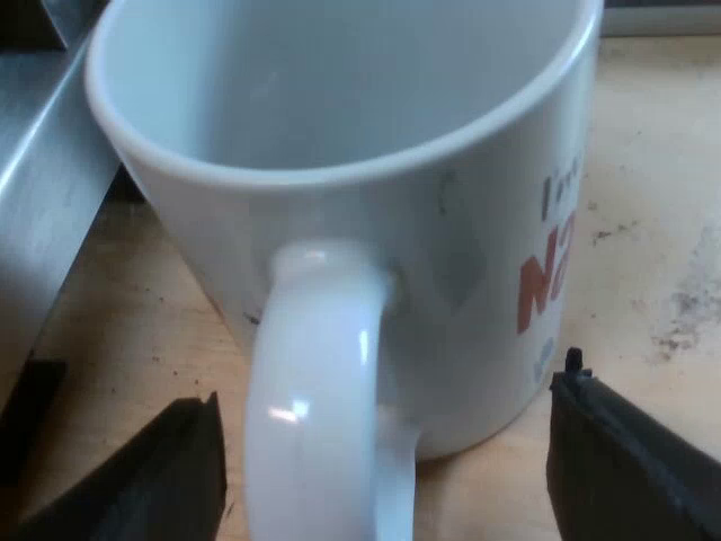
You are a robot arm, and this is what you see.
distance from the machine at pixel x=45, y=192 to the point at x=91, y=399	0.056 metres
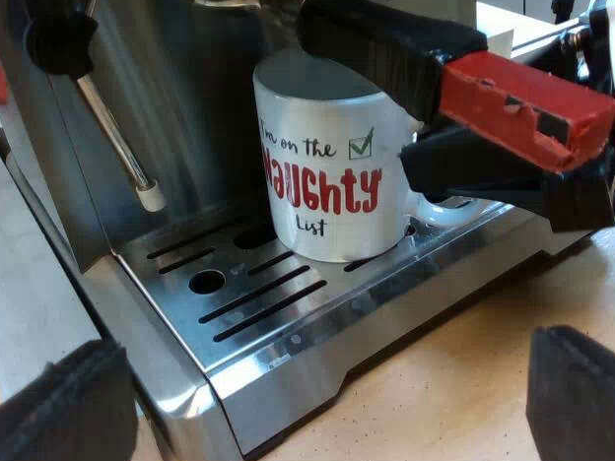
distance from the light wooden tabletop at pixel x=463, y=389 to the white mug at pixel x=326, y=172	0.138 metres
